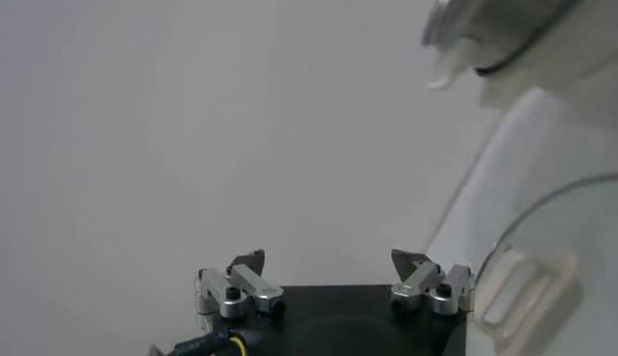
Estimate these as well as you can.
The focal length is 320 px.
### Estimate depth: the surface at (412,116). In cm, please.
approx. 61.6 cm

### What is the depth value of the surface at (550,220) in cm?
approx. 34.9 cm

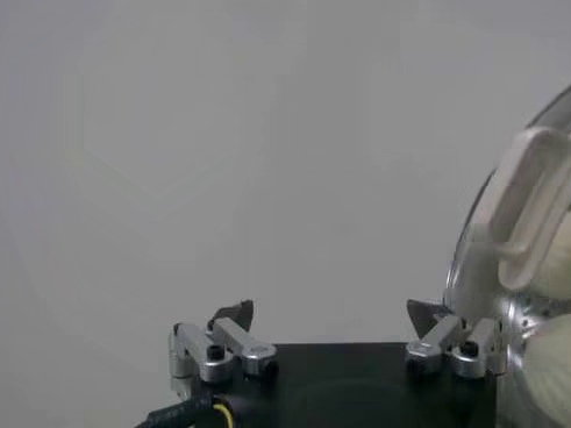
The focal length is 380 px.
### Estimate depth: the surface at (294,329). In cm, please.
approx. 55.6 cm

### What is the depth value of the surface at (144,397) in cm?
approx. 56.9 cm

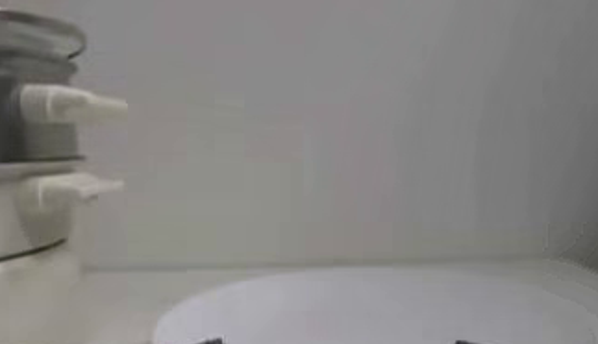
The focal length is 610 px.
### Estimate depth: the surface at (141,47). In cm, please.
approx. 73.6 cm

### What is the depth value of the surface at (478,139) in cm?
approx. 76.8 cm

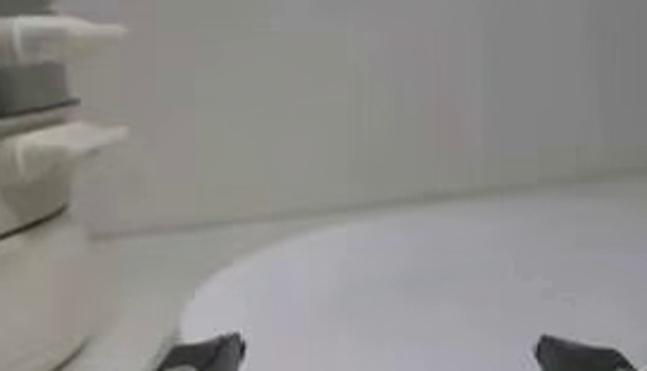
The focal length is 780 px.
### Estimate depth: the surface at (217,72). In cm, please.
approx. 74.6 cm

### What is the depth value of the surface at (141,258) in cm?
approx. 70.0 cm

